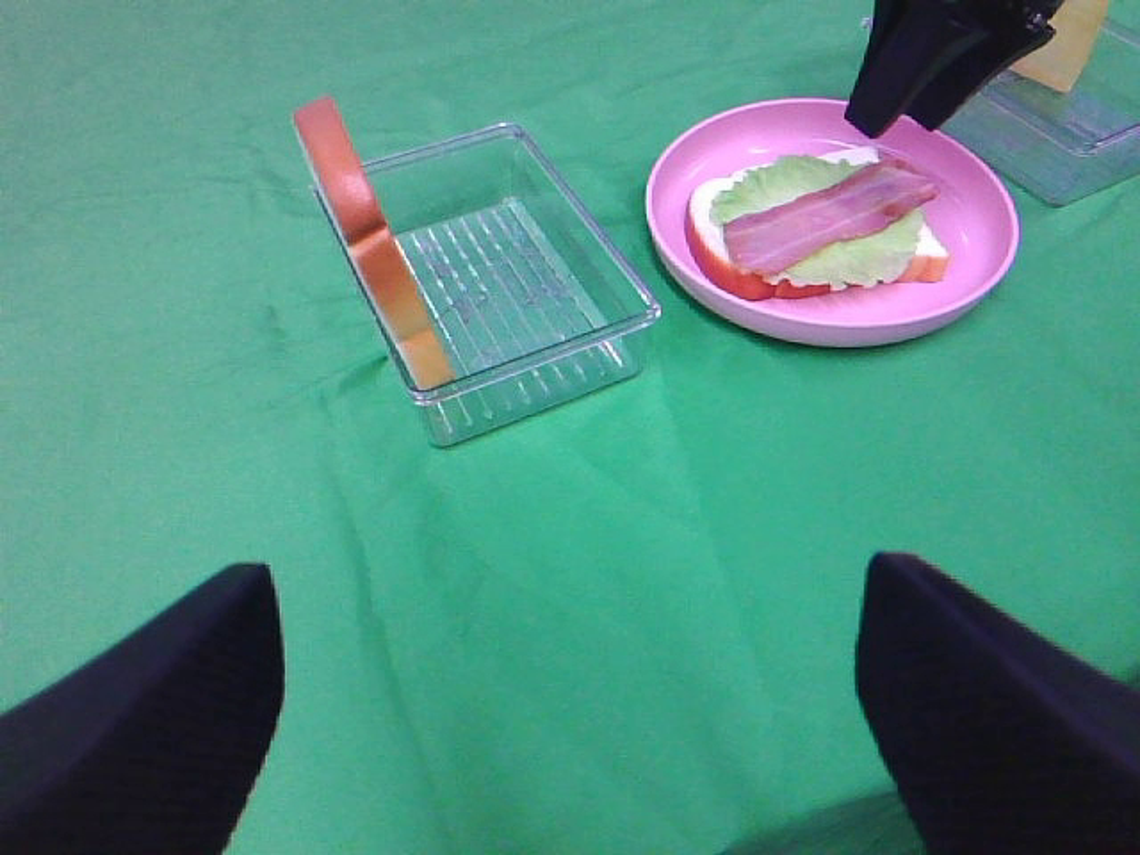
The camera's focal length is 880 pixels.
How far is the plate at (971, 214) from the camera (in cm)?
49.4
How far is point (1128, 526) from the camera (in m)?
0.407
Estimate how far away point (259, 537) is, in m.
0.415
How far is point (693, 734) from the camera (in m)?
0.351
